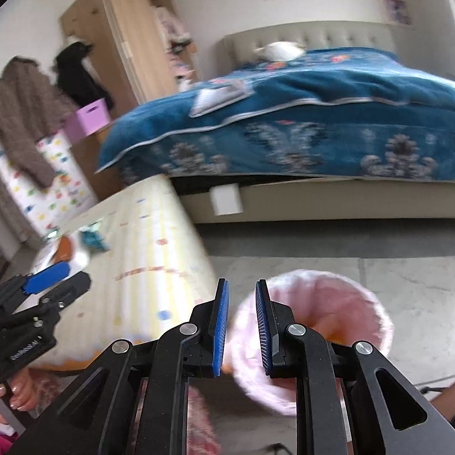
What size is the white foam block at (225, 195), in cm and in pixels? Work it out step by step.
True size ≈ 9.6 cm
Edges: (223, 185), (229, 214)
Size in pixels = sqrt((229 - 223)^2 + (214 - 185)^2) = 30 px
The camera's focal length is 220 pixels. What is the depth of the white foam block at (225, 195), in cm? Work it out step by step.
Distance = focal length * true size / size in pixels = 220 * 9.6 / 30 = 70.4 cm
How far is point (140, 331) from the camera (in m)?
0.222
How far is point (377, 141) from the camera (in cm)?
42.5
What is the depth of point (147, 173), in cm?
68.0
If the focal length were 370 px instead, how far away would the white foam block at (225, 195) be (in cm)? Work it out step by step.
Distance = focal length * true size / size in pixels = 370 * 9.6 / 30 = 118.4 cm
